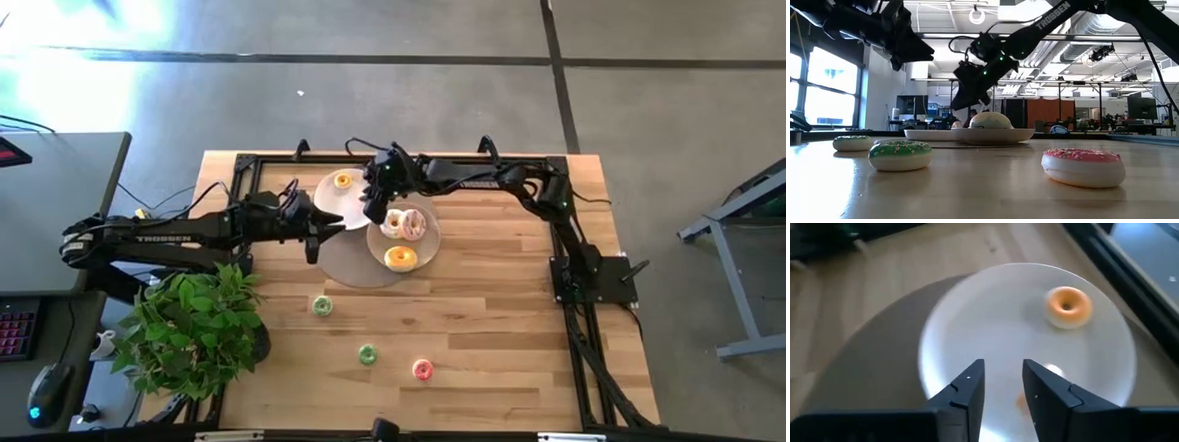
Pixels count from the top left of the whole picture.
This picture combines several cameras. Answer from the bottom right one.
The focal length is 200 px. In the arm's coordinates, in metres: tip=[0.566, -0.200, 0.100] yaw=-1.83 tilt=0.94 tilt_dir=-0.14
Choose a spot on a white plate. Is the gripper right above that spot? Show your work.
White plate: pixel (991, 319)
Spot straight below the gripper: (1013, 403)
Error right in the picture ~ -0.019 m
Error up in the picture ~ 0.092 m
Picture right, in the arm's axes = (cos(yaw), sin(yaw)) = (cos(-1.83), sin(-1.83)) = (-0.256, -0.967)
Picture up, in the arm's axes = (-sin(yaw), cos(yaw)) = (0.967, -0.256)
Move = error right * picture right + error up * picture up = -0.019 * (-0.256, -0.967) + 0.092 * (0.967, -0.256) = (0.094, -0.005) m
Target = tip + move = (0.566, -0.200) + (0.094, -0.005) = (0.660, -0.205) m
Length of the move = sqrt(0.094**2 + (-0.005)**2) = 0.094 m
Lined up (within 0.02 m)? 0.094 >= 0.02, so no
